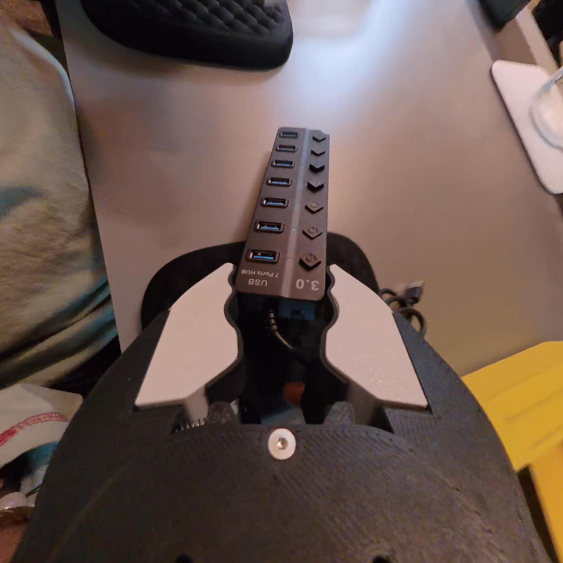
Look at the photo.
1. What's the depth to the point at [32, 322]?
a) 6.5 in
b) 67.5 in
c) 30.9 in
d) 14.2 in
a
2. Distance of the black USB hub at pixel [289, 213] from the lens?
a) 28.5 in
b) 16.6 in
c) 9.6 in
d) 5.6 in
d
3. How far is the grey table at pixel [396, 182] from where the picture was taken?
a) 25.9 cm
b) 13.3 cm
a
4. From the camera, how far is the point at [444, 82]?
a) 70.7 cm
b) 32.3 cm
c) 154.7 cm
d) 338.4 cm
b
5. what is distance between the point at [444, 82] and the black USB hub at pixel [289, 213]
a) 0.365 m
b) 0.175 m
a
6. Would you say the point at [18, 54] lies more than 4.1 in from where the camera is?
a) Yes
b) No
a
